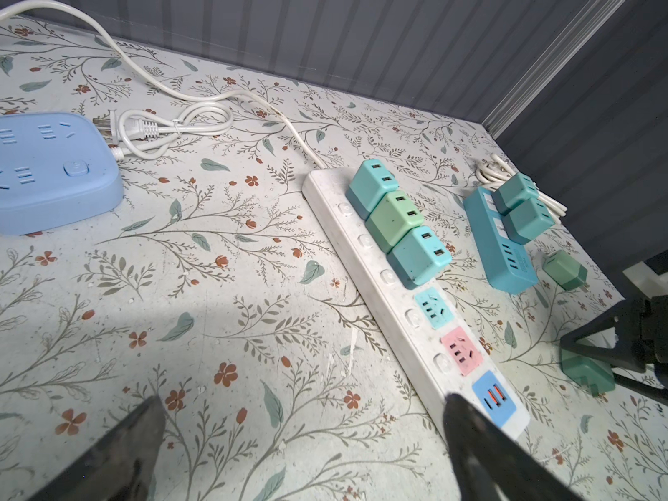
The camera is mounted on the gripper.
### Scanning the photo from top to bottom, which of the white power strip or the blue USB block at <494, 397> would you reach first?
the white power strip

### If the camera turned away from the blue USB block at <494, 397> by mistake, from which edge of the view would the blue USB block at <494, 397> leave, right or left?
right

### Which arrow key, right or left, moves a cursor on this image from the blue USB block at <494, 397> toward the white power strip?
left

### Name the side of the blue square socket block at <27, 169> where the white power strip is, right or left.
right

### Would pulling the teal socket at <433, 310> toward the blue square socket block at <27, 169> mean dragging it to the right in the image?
no

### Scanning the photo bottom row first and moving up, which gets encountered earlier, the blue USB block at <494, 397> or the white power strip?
the blue USB block

